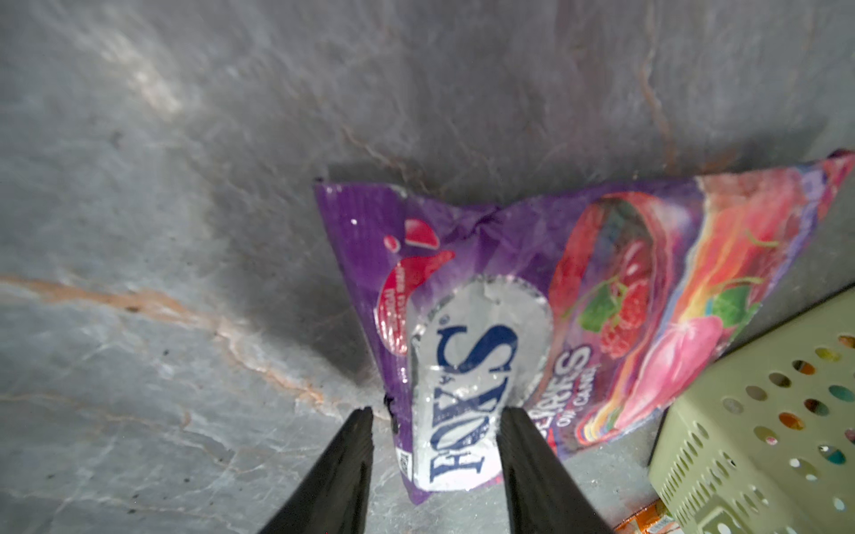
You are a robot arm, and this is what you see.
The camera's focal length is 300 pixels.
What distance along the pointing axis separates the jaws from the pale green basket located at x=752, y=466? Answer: 1.0 in
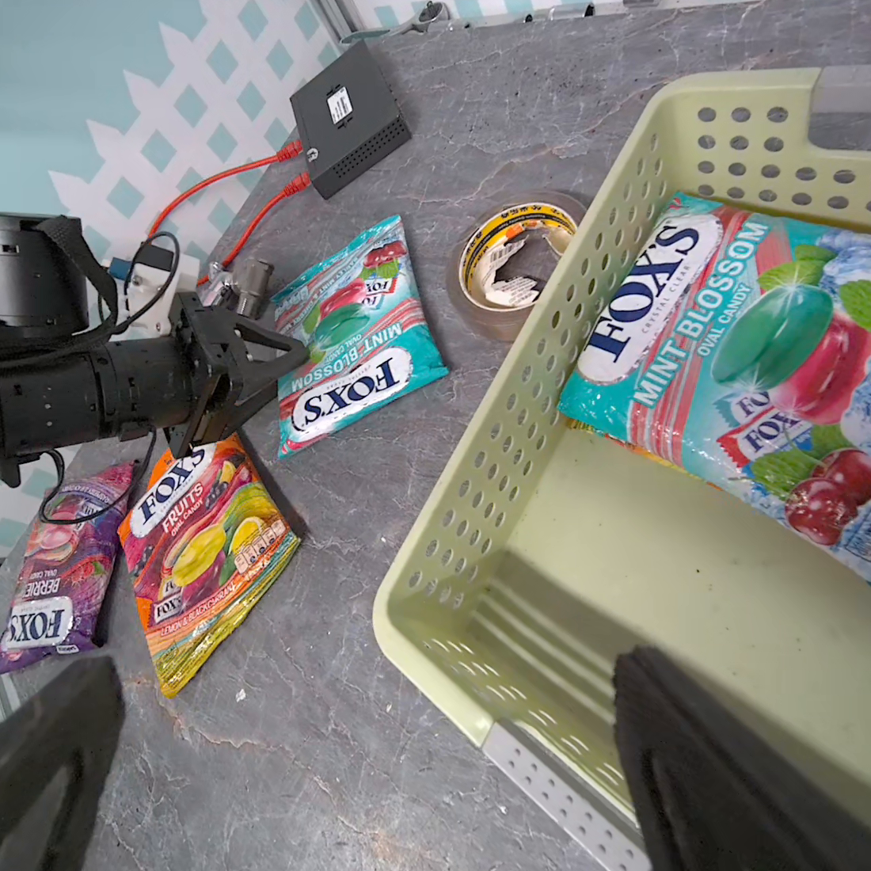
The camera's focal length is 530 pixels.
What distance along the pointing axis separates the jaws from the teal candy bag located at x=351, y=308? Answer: 13.1 in
